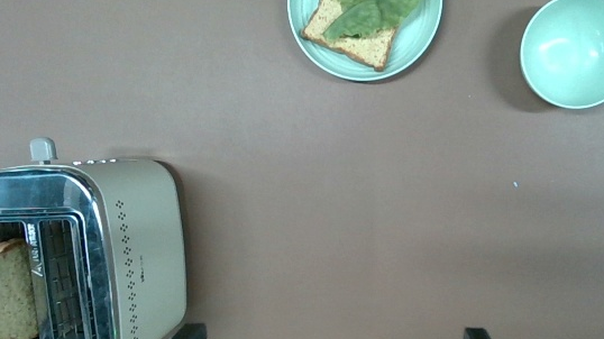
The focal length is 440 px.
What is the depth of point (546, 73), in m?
0.553
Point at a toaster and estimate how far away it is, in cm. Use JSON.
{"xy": [98, 221], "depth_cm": 44.8}
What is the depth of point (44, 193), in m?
0.445
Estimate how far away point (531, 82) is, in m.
0.523
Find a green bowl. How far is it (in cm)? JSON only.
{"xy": [579, 42], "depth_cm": 54.8}
